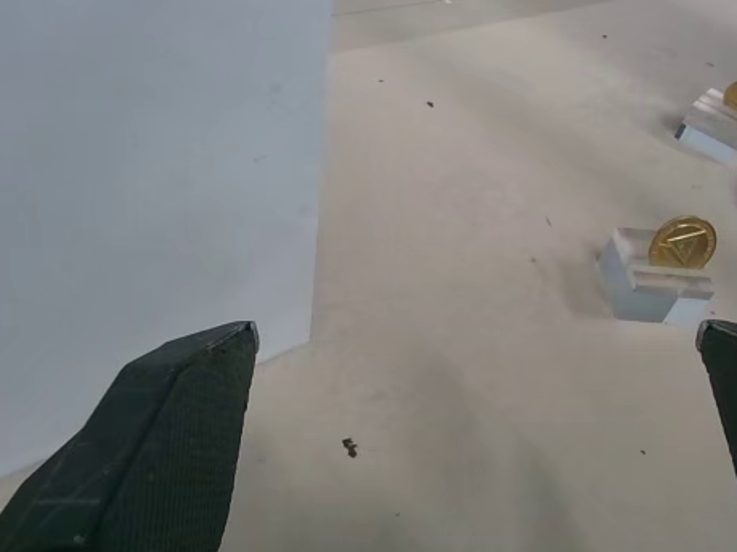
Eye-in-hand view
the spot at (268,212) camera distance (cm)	15
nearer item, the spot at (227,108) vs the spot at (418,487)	spot at (227,108)
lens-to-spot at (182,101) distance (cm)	12
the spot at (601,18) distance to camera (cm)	40
